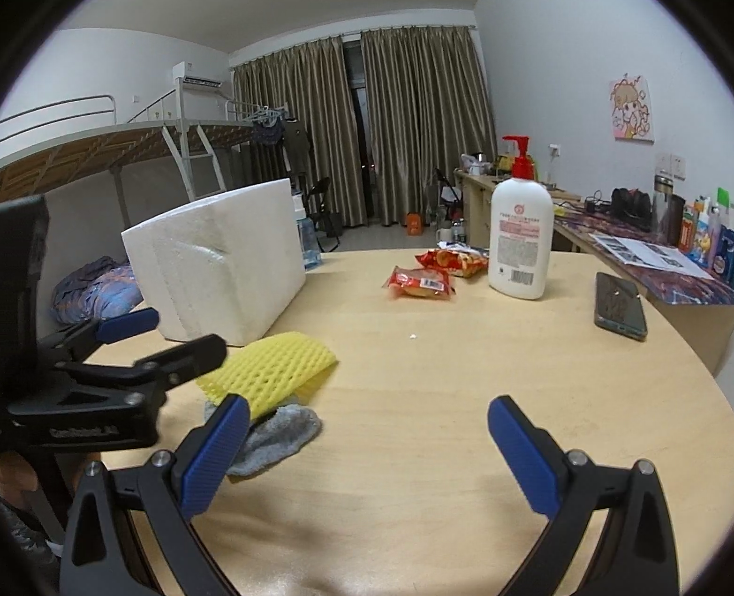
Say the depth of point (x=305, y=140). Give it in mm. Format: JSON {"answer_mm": 3201}
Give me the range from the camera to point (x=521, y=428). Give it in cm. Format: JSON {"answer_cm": 8.1}
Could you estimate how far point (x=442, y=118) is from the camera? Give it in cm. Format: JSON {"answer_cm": 290.8}
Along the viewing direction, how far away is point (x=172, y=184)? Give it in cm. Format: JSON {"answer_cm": 239.5}
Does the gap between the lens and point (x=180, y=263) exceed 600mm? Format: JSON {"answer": false}
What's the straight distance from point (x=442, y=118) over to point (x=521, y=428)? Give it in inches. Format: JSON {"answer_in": 145.4}
